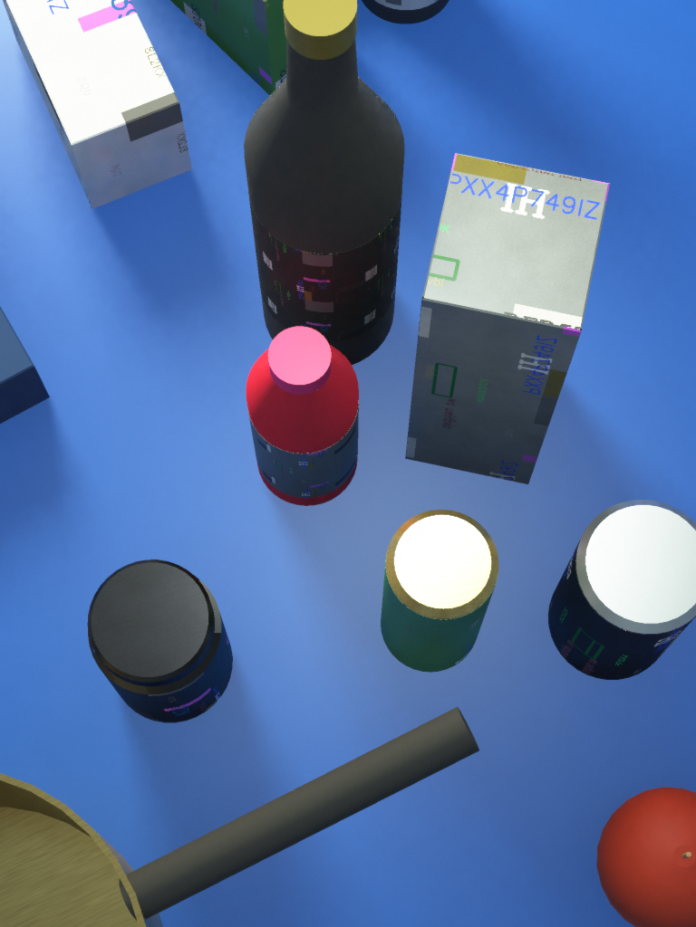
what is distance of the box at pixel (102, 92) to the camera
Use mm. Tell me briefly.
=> Looks like 896 millimeters.
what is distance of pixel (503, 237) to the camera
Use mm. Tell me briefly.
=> Looks like 712 millimeters.
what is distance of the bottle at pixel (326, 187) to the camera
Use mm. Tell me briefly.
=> Looks like 736 millimeters.
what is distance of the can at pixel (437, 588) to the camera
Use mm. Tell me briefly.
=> Looks like 747 millimeters.
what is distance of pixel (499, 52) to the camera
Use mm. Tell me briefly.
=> Looks like 993 millimeters.
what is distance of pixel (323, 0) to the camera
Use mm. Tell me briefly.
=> Looks like 653 millimeters.
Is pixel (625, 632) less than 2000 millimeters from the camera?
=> yes
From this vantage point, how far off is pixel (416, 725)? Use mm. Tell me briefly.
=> 861 millimeters or so.
